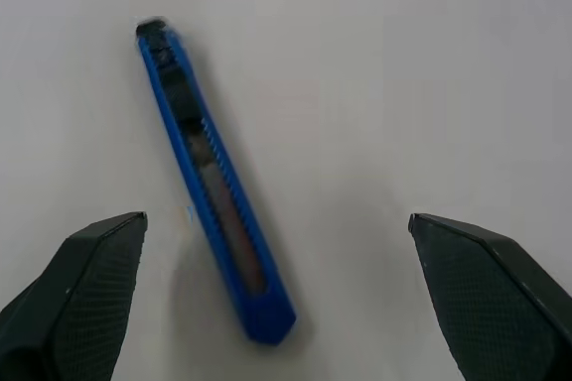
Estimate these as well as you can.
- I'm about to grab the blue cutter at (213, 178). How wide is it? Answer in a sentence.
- Edge to edge, the blue cutter at (213, 178) spans 1.6 cm.
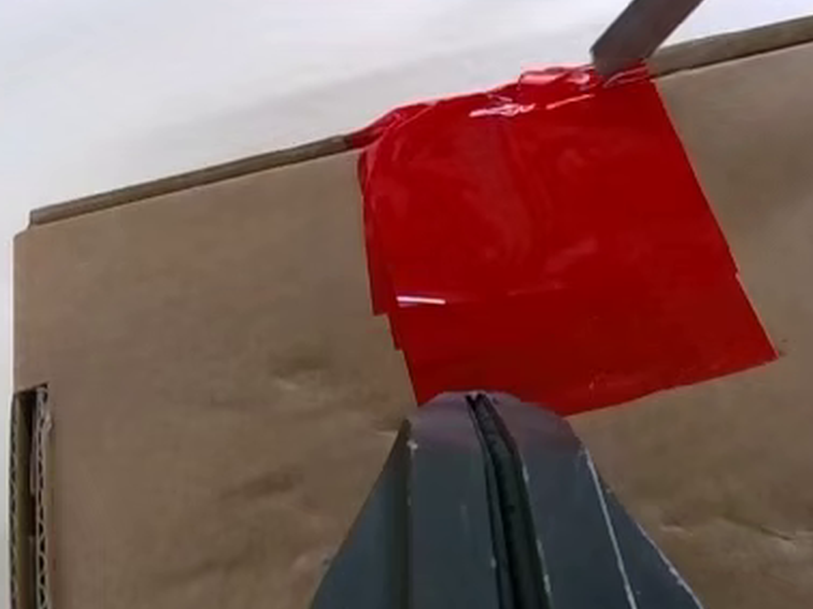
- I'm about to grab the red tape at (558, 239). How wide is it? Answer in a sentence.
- Edge to edge, the red tape at (558, 239) spans 5.2 cm.
